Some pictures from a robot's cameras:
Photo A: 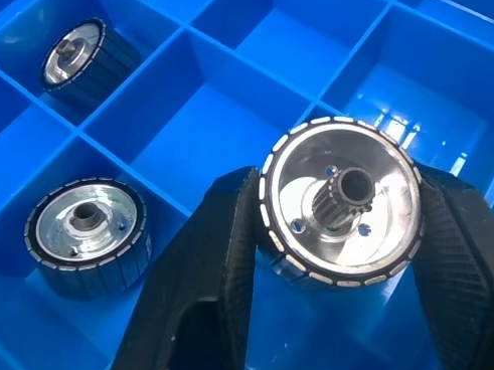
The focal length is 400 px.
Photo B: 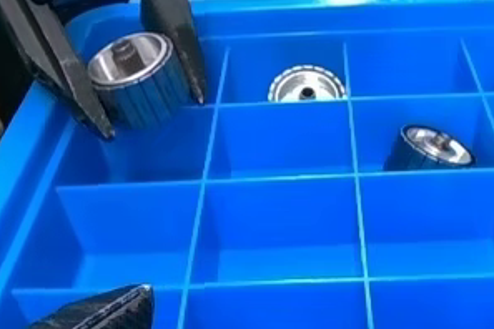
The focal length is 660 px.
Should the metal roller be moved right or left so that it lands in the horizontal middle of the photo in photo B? Right.
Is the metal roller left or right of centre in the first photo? Right.
